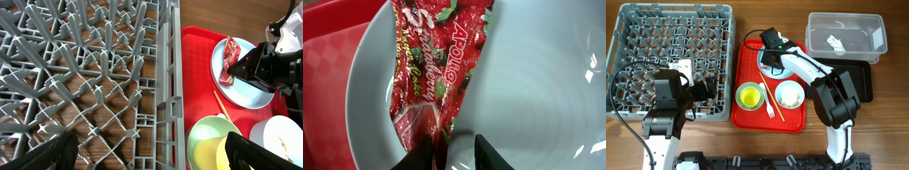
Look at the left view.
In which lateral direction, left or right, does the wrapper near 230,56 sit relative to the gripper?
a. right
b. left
a
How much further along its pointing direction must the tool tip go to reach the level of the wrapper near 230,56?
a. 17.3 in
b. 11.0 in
b
